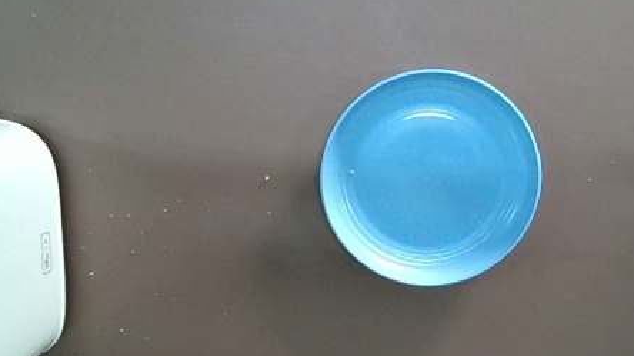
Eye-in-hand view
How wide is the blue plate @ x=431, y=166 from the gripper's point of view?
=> 7.7 inches
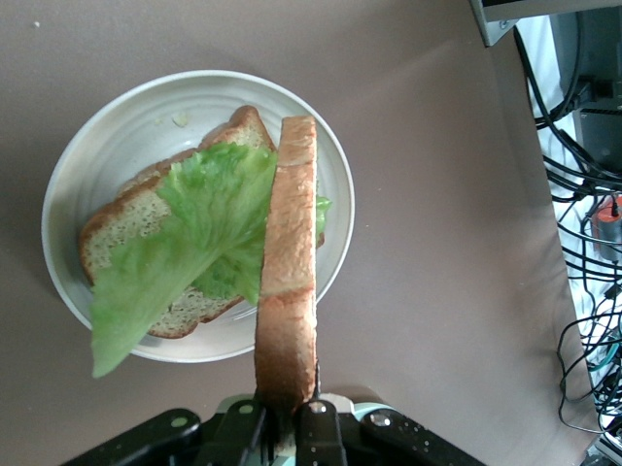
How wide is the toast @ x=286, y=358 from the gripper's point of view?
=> 0.6 inches
